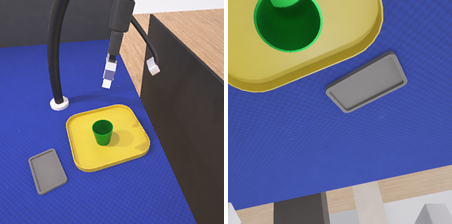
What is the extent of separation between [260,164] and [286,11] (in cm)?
50.0

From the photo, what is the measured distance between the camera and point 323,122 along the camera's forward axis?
1.892ft

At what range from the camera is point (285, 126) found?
56.1 centimetres

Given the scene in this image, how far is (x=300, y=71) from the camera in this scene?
1.412 feet

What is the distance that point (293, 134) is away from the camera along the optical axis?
59.2cm

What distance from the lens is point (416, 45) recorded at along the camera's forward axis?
44.1 centimetres

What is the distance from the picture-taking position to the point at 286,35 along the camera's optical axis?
0.316 metres

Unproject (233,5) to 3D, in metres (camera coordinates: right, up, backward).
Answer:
(-0.155, 0.155, -0.323)

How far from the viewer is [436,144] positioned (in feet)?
2.549

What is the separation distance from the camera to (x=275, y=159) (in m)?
0.681

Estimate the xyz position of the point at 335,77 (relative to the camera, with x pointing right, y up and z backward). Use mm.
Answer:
(-9, 72, -465)

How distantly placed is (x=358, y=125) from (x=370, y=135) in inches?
2.80

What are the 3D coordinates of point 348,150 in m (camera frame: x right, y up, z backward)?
(0.025, -0.125, -0.710)

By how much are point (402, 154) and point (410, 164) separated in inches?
4.21

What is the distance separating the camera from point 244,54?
384 mm

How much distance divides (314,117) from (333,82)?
0.401 feet
